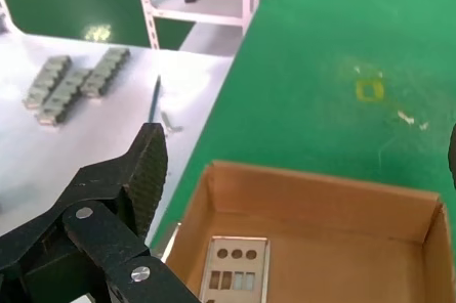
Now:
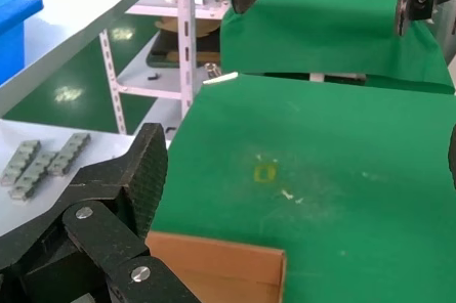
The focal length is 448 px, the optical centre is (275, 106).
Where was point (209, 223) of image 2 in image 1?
[306, 154]
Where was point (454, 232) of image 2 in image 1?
out of view
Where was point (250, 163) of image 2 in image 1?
[348, 77]
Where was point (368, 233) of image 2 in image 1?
out of view
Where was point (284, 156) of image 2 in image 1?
[391, 68]
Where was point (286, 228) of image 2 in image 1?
[415, 163]
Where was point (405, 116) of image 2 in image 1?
out of view
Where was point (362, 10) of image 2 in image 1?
out of view
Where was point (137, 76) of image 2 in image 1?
out of view
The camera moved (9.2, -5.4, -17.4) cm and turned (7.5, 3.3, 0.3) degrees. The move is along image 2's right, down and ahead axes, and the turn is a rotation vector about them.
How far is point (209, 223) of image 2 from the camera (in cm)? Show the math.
Match in image 1: (306, 154)
Lens distortion: small
With the camera's turn undone = (306, 154) rotated by (-7.5, -3.3, -0.3) degrees = (281, 214)
Parallax in x = 281 - 209 = 72 px
Pixels from centre = 281 - 275 = 6 px
Depth = (focal length × move right - pixels from centre × move ahead) / parallax = (448 × 9.2 - 6 × (-17.4)) / 72 = (4121.6 - (-104.4)) / 72 = 4226 / 72 = 58.7 cm
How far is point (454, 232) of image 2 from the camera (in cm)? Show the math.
Match in image 1: out of view, so can't triangulate
Depth ≈ 59.6 cm
